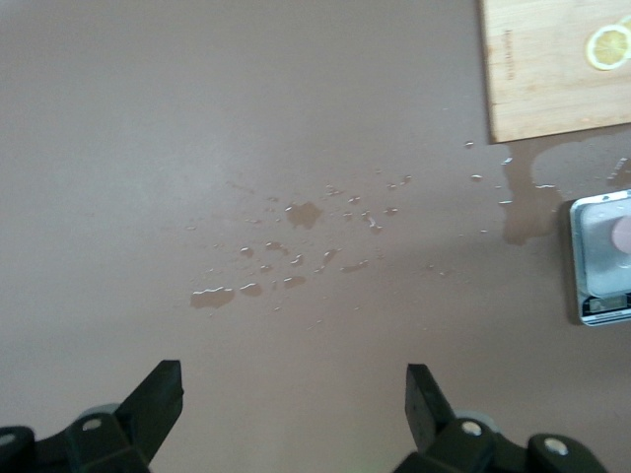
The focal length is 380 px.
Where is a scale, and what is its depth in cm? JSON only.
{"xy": [601, 217], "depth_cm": 55.0}
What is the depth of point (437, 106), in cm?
56.3
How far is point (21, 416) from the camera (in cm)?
64.1
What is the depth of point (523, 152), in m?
0.57
